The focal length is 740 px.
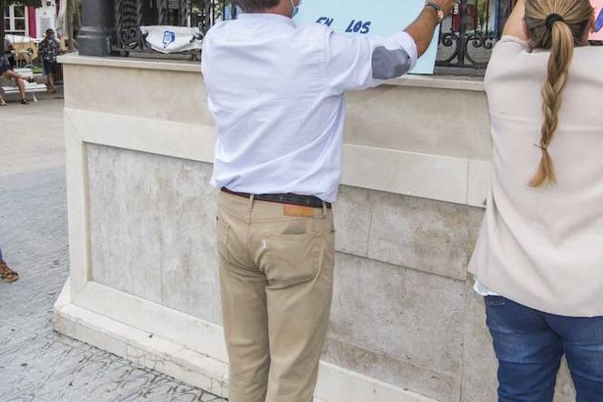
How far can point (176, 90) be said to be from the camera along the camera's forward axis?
12.3 ft

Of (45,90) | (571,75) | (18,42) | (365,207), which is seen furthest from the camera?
(18,42)

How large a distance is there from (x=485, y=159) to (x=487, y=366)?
0.83 metres

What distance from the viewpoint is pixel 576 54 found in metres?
2.11

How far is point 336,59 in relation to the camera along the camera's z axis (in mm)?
2444

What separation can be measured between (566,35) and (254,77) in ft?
3.37

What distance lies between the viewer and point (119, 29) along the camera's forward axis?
414 cm

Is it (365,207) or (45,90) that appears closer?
(365,207)

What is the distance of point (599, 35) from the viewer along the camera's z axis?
2.56m

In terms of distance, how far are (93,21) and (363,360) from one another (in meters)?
2.43

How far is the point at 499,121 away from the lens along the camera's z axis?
90.4 inches

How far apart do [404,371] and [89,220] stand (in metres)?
2.15

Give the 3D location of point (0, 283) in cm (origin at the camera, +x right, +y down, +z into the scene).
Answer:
(-216, 58, 543)

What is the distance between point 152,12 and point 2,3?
59.6 feet

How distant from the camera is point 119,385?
3.94 metres

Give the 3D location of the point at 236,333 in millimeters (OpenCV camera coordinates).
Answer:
(-246, 496, 2846)

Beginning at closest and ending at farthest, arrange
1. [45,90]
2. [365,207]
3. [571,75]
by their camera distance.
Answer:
[571,75] < [365,207] < [45,90]

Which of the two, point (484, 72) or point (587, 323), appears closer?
point (587, 323)

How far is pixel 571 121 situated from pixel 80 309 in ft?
10.9

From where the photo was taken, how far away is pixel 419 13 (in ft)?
9.38

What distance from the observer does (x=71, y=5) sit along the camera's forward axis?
2773 centimetres

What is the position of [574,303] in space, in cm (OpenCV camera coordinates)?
(80, 30, 218)

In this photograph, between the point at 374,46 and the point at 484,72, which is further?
the point at 484,72
